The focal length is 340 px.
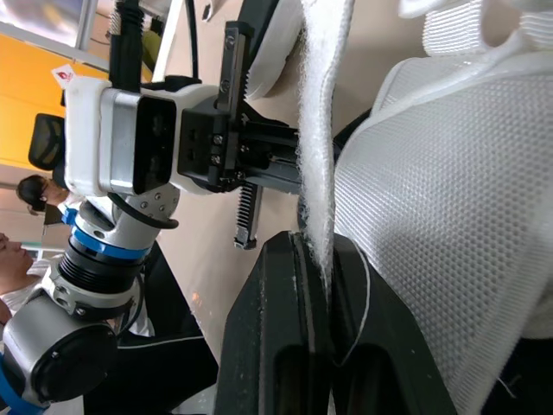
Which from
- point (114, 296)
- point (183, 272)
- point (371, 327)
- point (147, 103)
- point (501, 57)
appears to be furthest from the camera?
point (183, 272)

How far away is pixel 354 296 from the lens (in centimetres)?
6.3

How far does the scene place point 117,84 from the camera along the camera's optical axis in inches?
5.28

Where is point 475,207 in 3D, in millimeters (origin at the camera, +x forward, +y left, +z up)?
(85, -51, 1)

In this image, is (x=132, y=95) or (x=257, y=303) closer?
(x=257, y=303)

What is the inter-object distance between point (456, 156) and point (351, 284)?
0.187 ft

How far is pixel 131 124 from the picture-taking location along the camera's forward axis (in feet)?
0.418

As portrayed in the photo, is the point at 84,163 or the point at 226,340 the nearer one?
the point at 226,340

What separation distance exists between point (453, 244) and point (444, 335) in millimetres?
23

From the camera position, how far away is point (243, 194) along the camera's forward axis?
20.9cm

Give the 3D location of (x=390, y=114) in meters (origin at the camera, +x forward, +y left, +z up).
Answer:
(0.129, -0.044, 0.037)

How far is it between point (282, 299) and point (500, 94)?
0.276ft

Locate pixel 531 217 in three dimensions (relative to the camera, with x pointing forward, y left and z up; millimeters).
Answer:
(75, -57, -1)

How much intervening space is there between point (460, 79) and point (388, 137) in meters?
0.029

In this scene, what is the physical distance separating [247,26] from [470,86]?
11.0 centimetres

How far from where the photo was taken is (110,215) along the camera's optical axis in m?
0.240

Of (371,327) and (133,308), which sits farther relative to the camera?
(133,308)

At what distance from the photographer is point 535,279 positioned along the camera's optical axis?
0.232 ft

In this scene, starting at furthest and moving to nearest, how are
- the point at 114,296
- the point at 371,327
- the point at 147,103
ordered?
1. the point at 114,296
2. the point at 147,103
3. the point at 371,327

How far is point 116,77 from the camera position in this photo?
135 millimetres

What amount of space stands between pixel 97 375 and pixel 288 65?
289mm

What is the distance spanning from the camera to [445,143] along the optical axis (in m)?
0.102

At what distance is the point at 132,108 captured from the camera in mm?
126
